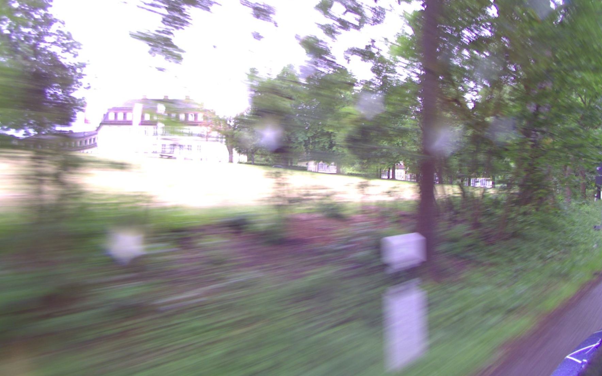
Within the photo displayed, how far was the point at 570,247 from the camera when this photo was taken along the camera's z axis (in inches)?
375

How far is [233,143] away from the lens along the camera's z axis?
7.81 metres

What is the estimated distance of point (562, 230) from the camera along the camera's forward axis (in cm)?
1082

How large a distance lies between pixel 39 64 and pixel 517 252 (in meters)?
9.56

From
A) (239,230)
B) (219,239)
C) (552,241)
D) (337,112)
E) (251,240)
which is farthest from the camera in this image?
(552,241)

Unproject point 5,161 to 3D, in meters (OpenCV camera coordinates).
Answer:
(-14.97, -1.31, 17.35)

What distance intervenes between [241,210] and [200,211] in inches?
54.4

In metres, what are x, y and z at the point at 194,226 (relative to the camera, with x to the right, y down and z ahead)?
(-2.12, 0.74, 6.74)

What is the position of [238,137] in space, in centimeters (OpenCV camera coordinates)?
(-144, -110, 771)

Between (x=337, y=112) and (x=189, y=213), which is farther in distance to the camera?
(x=189, y=213)

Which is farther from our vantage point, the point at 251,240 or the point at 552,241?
the point at 552,241

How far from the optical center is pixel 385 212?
9.28m

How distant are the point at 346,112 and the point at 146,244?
11.0ft

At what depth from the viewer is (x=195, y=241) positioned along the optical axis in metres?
5.99

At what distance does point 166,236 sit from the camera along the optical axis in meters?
5.96

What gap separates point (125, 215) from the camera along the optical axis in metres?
5.49

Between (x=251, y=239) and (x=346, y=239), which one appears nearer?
(x=251, y=239)

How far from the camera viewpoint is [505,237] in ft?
30.7

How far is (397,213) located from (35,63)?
8.20 metres

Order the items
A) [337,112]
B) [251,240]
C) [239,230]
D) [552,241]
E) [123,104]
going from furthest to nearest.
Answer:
[552,241] → [123,104] → [239,230] → [251,240] → [337,112]

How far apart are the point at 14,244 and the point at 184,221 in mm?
3300

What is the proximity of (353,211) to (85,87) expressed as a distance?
743 cm

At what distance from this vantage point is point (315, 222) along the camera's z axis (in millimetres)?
7854
